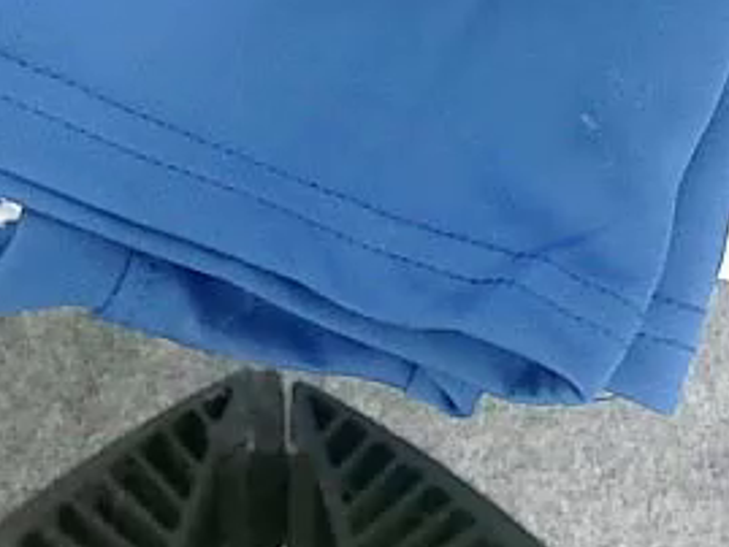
[request] How far away does the point at (369,258) sit from the point where this was shot? A rough figure will do. Tell me briefly.
[reply] Approximately 0.20 m.
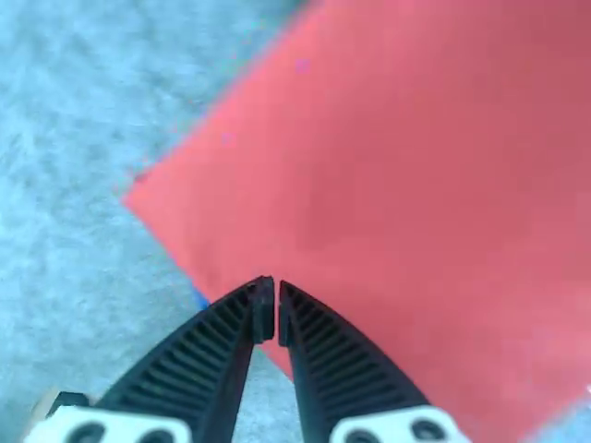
[request] How far away does the point at (83,206) sit from the point where this was shot? A rough figure will do. Tell me briefly.
[reply] Approximately 0.21 m.
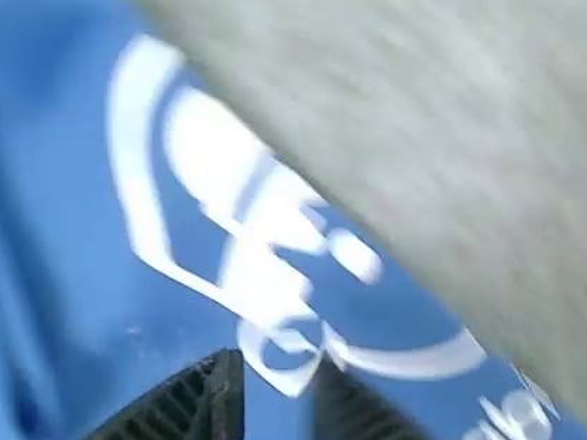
[request] How far away does the point at (2,13) sit from the point where this was shot? A rough figure will do. Tell me briefly.
[reply] Approximately 0.17 m.
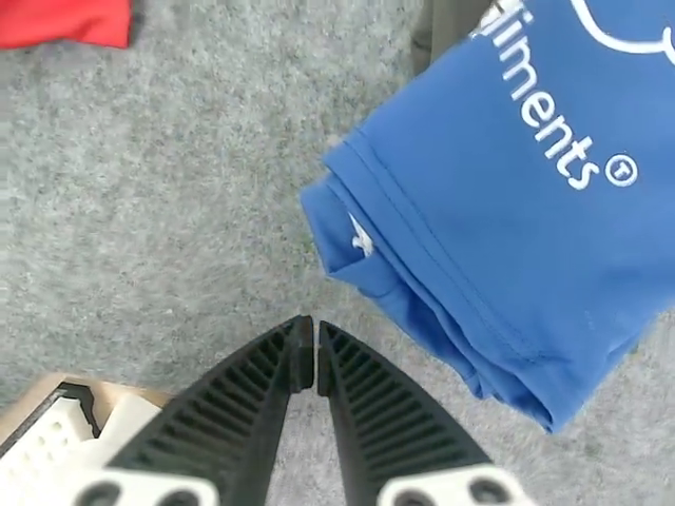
[request] How far away does the point at (121,263) sit from the point where this was shot? A rough figure will do. Tell me briefly.
[reply] Approximately 0.24 m.
